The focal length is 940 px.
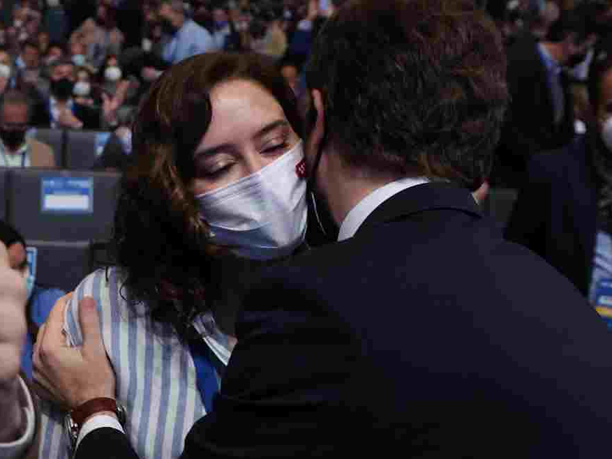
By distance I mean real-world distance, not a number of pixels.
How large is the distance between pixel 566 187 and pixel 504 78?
185cm

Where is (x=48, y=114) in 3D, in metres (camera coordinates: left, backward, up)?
(2.30, -8.39, 1.03)

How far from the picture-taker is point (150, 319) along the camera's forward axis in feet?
5.01

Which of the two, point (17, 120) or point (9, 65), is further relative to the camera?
point (9, 65)

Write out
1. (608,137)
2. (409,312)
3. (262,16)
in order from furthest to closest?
(262,16)
(608,137)
(409,312)

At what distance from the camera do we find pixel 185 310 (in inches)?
60.6

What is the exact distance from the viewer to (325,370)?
1.09 m

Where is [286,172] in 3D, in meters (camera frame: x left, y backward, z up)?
(0.03, -1.63, 0.10)

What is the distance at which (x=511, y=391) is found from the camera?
1.12 meters

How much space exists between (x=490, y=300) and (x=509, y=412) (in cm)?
14

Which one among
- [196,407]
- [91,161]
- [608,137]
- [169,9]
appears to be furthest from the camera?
[169,9]

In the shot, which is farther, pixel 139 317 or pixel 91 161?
pixel 91 161

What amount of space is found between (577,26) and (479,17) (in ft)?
39.8

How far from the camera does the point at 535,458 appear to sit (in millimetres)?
1129

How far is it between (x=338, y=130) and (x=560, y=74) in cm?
441

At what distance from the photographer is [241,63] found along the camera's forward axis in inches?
66.1

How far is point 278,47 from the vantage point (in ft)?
43.2

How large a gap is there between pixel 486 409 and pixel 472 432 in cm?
3

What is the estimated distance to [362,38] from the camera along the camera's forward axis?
1.37 m

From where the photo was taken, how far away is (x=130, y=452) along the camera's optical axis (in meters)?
1.35

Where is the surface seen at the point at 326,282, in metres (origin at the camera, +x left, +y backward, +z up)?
(-0.03, -1.13, -0.06)

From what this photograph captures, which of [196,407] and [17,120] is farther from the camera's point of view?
[17,120]

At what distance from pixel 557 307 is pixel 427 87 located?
0.36 metres
